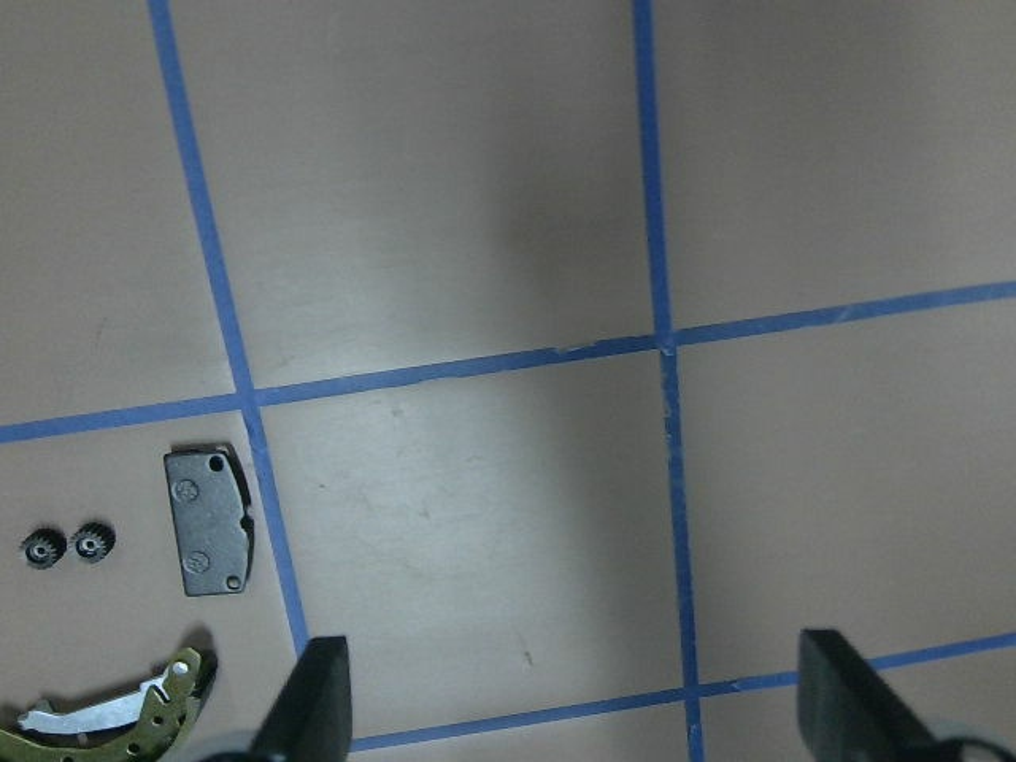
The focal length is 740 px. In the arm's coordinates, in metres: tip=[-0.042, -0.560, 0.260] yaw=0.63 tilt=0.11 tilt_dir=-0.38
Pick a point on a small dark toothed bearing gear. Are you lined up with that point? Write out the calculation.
Small dark toothed bearing gear: at (92, 540)
Spot straight below the gripper: (508, 387)
Gap right in the image ~ -0.243 m
Gap up in the image ~ -0.082 m
Image right, in the arm's axes = (cos(yaw), sin(yaw)) = (cos(0.63), sin(0.63)) = (0.808, 0.589)
Image up, in the arm's axes = (-sin(yaw), cos(yaw)) = (-0.589, 0.808)
Move = gap right * image right + gap up * image up = -0.243 * (0.808, 0.589) + (-0.082) * (-0.589, 0.808) = (-0.148, -0.209) m
Goal = tip + move = (-0.042, -0.560) + (-0.148, -0.209) = (-0.190, -0.769) m
Length of the move = sqrt((-0.148)**2 + (-0.209)**2) = 0.256 m
Lined up (within 0.02 m)? 0.256 >= 0.02, so no
